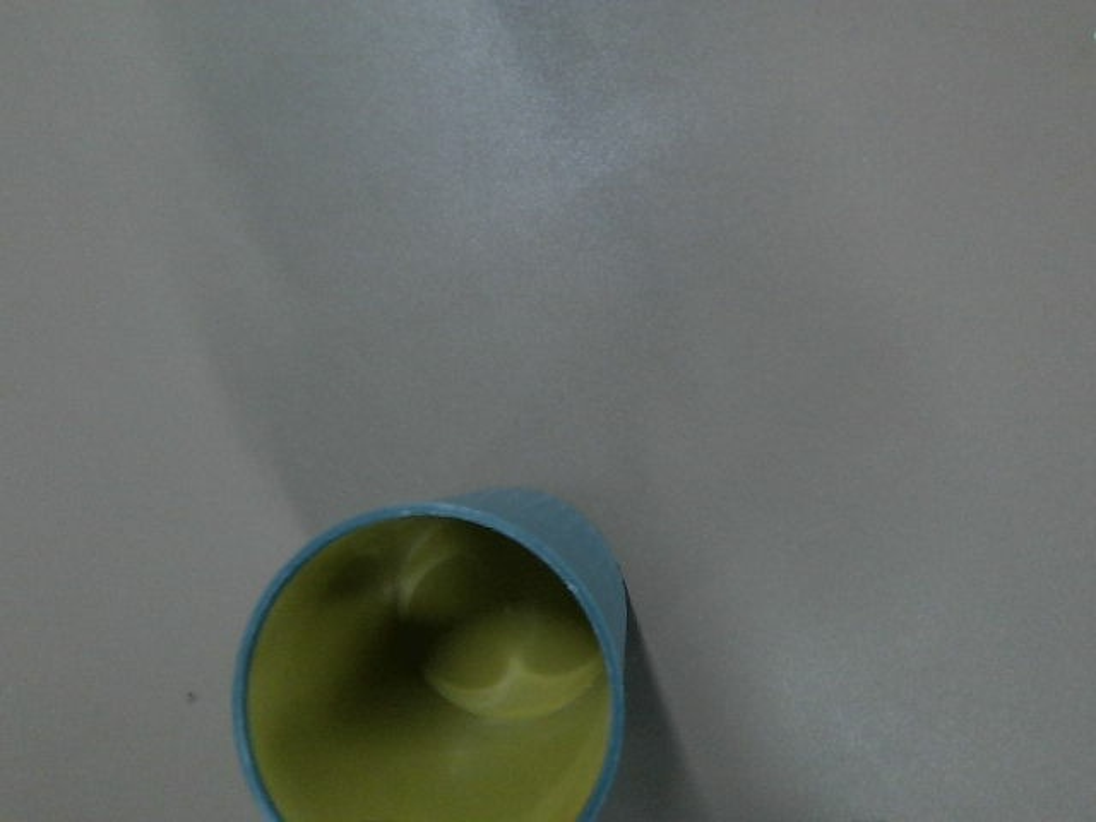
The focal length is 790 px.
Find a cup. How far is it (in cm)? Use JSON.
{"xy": [432, 663], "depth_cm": 25.6}
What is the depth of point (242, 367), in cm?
27.3
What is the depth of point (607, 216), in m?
0.257
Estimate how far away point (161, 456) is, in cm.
27.7
